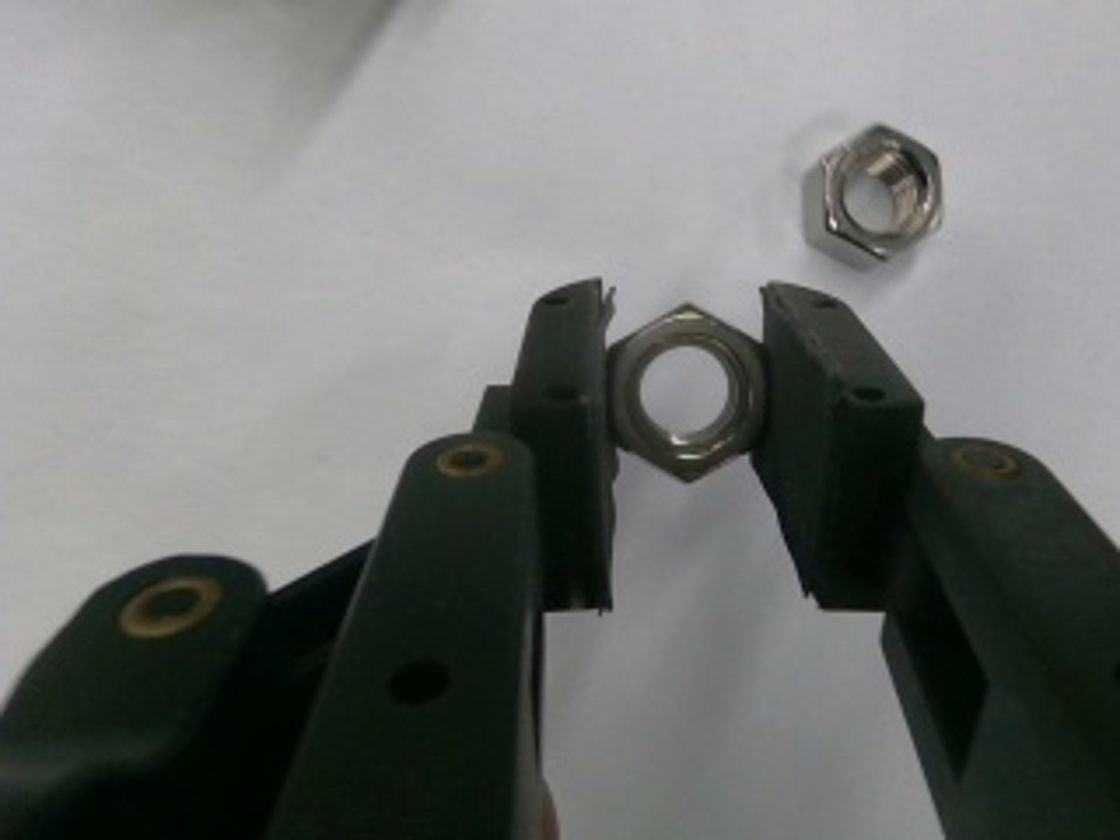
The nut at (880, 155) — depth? 129 mm
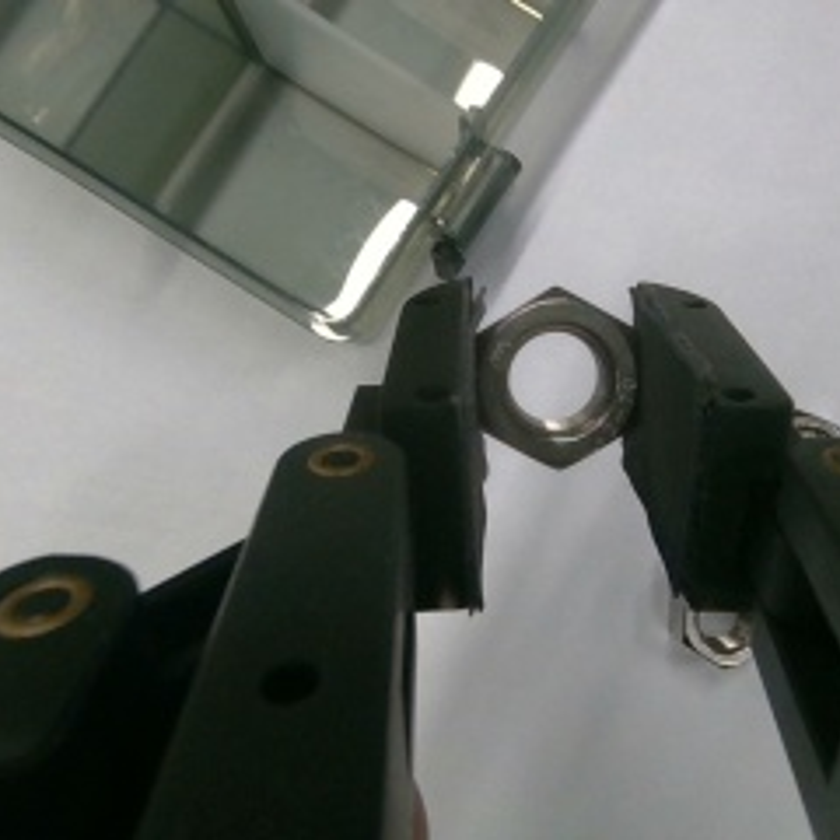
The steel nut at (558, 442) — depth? 99 mm
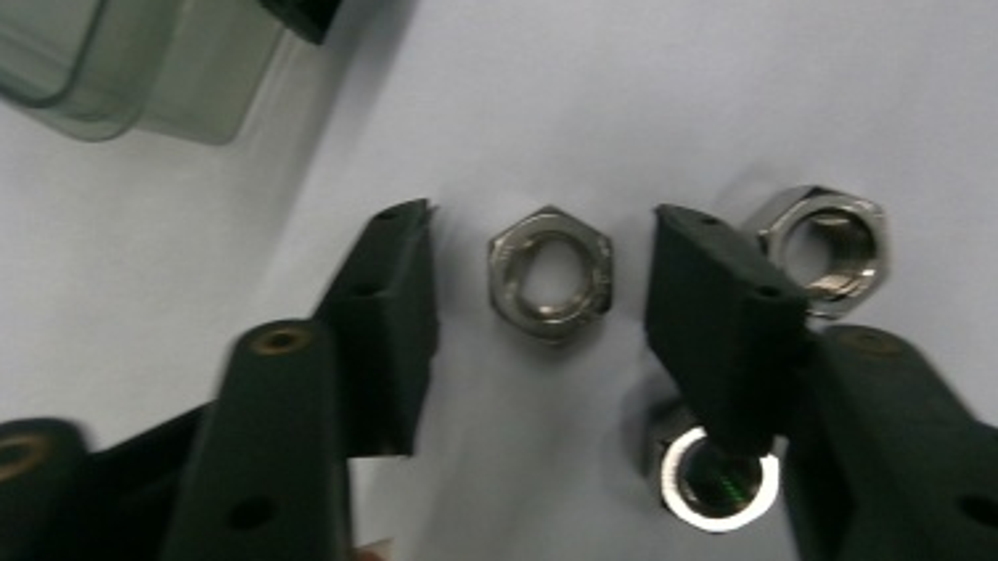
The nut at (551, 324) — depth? 97 mm
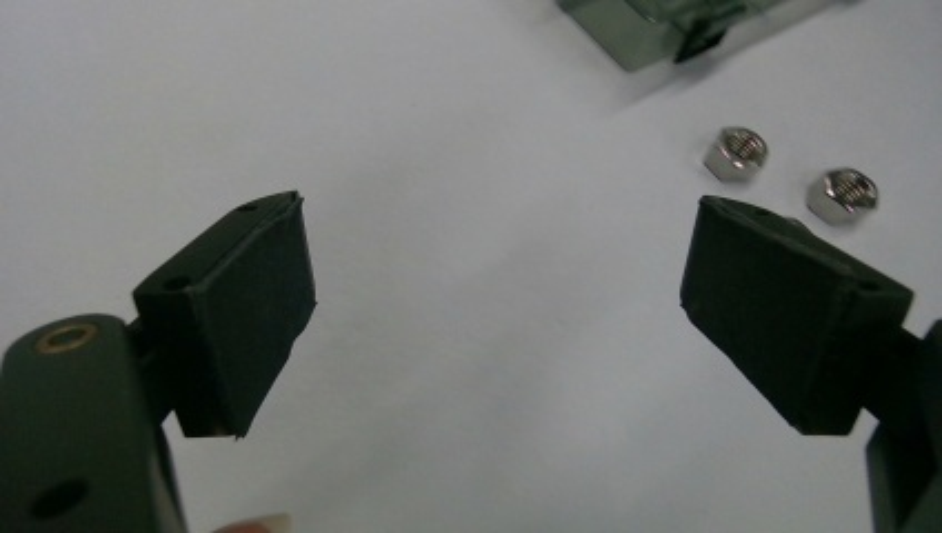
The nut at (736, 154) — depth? 203 mm
